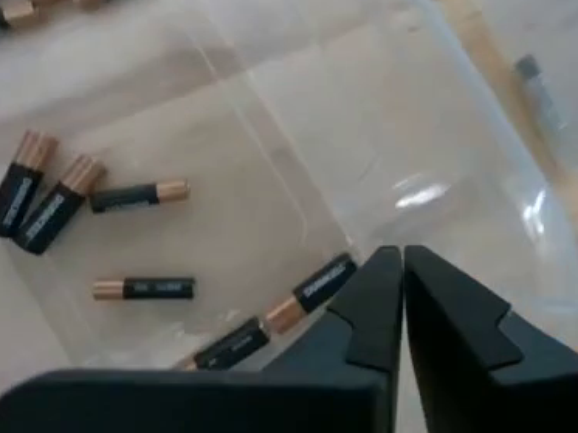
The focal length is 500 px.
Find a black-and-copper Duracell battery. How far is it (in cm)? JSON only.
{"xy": [45, 222], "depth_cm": 22.9}
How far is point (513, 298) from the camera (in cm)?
26.2
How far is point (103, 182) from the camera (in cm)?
24.1
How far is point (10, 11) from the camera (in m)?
0.242
